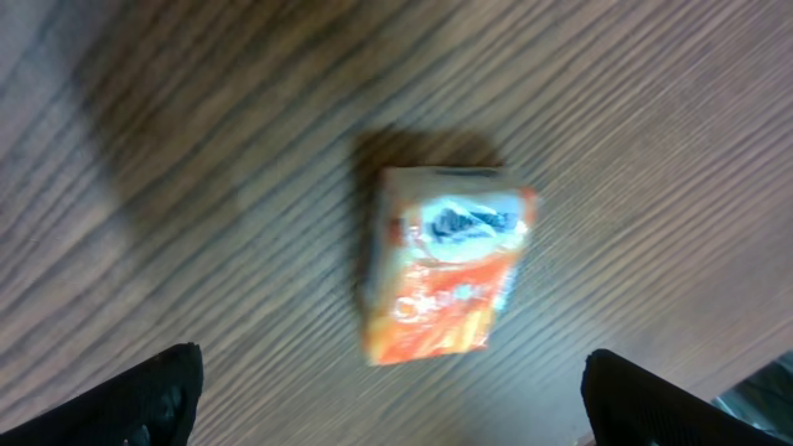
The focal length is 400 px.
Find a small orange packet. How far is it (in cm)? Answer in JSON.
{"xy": [455, 212], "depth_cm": 12.6}
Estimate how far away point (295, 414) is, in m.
0.197
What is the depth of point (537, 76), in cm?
13.8
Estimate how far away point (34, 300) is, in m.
0.130
